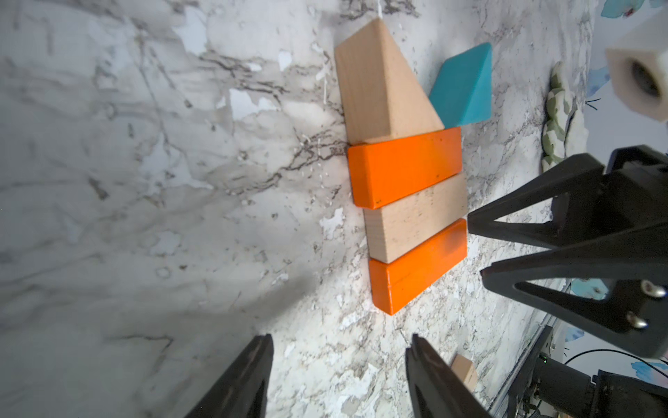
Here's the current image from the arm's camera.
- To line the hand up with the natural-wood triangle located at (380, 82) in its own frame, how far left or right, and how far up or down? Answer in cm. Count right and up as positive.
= (+1.7, +8.9)
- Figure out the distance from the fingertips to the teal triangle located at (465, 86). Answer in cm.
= 14.6
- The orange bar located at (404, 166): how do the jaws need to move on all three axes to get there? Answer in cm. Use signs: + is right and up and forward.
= (+3.4, +5.4, +5.3)
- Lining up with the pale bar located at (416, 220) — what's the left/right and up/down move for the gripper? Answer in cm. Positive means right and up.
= (+4.5, +2.5)
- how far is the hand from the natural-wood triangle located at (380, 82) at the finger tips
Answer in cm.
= 10.1
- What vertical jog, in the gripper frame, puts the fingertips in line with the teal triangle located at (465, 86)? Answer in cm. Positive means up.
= +8.8
